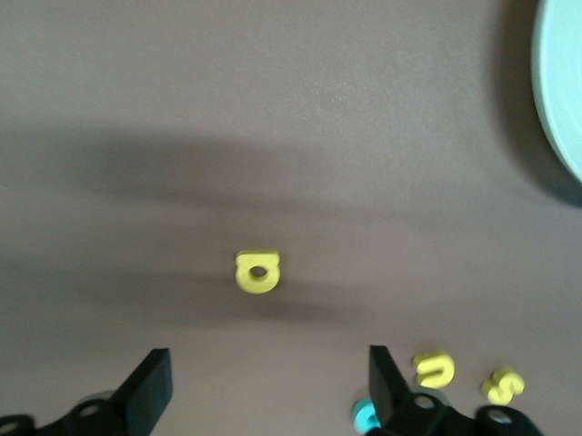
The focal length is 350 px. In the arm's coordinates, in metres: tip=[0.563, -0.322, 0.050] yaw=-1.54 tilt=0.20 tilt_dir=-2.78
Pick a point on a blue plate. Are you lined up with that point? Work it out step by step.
Blue plate: pixel (556, 50)
Going straight down, the gripper lands at: (270, 297)
Offset right in the image ≈ 0.148 m
Offset up in the image ≈ 0.136 m
Image right, in the arm's axes = (cos(yaw), sin(yaw)) = (cos(-1.54), sin(-1.54)) = (0.031, -1.000)
Image up, in the arm's axes = (-sin(yaw), cos(yaw)) = (1.000, 0.031)
Move = offset right · image right + offset up · image up = 0.148 · (0.031, -1.000) + 0.136 · (1.000, 0.031) = (0.141, -0.144) m
Target = tip + move = (0.563, -0.322) + (0.141, -0.144) = (0.704, -0.466) m
Distance to move = √(0.141² + (-0.144)²) = 0.202 m
Lined up (within 0.02 m)? 0.202 ≥ 0.02, so no
